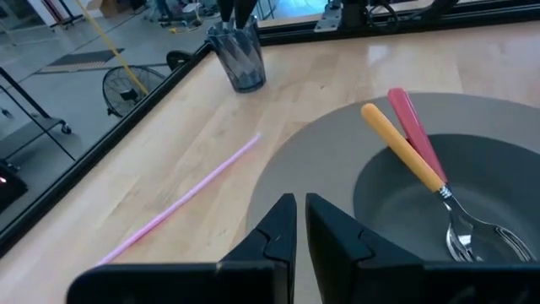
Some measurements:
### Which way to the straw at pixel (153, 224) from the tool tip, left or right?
Left

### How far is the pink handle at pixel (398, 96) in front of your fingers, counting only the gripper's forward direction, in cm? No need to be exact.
16 cm

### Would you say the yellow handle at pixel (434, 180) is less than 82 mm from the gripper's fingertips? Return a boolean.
False

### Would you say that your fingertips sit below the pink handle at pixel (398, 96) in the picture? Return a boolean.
True

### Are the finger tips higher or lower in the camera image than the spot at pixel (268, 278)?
Higher

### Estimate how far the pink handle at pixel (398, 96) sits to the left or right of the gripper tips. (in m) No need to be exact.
0.11 m right

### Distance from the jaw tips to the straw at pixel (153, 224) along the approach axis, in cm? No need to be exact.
18 cm

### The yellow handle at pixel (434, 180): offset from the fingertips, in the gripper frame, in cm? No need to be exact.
13 cm right; 4 cm down; 11 cm forward

